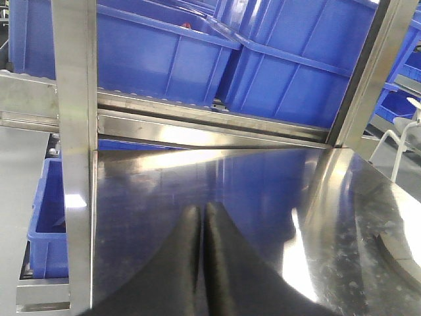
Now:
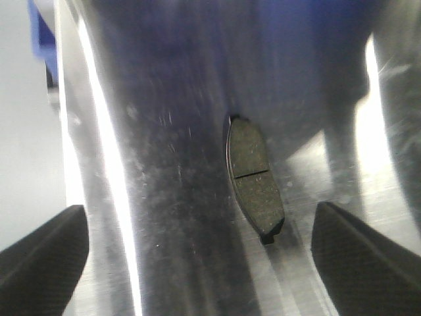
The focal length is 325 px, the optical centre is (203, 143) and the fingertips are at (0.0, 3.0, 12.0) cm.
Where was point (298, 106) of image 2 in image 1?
[238, 241]
